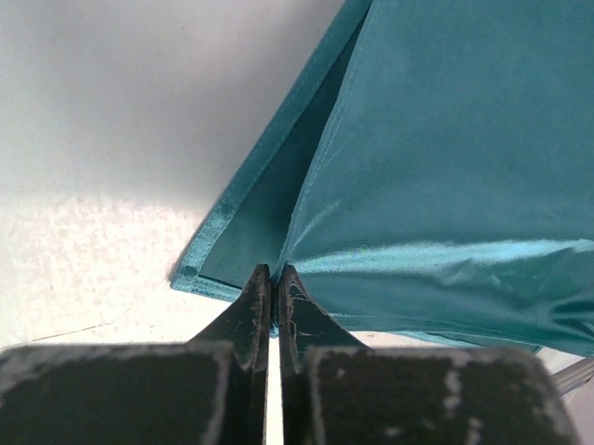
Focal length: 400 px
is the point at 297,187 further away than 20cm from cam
no

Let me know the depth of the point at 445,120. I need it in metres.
approximately 0.183m

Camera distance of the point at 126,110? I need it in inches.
approximately 4.5in

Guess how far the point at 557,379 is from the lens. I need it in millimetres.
approximately 612mm

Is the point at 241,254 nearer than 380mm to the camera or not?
yes

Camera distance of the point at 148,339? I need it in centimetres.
approximately 16.9cm

